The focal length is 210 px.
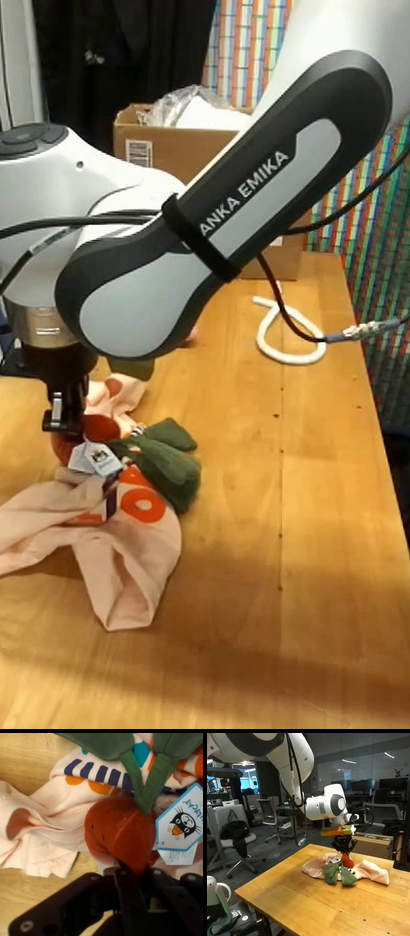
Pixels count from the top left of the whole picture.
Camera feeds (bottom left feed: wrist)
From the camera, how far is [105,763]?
0.17 m

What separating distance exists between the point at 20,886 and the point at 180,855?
0.682 ft

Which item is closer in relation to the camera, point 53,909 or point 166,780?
point 53,909

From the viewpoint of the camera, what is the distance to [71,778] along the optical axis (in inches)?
7.56

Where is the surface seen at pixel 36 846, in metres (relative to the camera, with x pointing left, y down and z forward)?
(0.074, 0.014, 0.232)

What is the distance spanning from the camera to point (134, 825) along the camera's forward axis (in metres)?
0.14

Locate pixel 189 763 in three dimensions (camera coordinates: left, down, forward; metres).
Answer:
(-0.062, -0.050, 0.150)

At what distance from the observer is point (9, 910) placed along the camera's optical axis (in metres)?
0.29

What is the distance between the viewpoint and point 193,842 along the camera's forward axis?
0.16 metres

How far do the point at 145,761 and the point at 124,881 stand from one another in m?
0.09

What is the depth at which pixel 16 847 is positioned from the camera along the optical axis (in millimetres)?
239

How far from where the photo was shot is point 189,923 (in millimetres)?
82

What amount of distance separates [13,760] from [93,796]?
0.10 m

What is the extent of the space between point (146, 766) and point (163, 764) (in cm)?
1.5

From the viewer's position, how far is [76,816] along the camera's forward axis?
0.20 m

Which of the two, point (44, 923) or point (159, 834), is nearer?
point (44, 923)

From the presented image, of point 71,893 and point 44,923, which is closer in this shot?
point 44,923

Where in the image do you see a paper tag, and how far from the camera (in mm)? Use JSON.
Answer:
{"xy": [191, 817], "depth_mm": 156}
